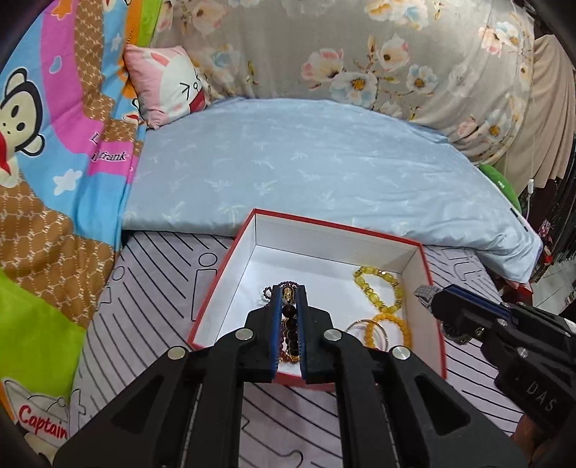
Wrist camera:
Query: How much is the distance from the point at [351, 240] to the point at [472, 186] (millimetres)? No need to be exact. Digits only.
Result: 647
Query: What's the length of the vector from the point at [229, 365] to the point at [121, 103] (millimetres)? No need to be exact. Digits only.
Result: 753
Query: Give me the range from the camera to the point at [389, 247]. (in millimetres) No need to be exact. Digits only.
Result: 271
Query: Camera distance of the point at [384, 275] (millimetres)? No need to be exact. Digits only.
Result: 288
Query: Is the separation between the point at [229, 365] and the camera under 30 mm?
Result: no
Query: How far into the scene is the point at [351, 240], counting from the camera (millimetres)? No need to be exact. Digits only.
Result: 278
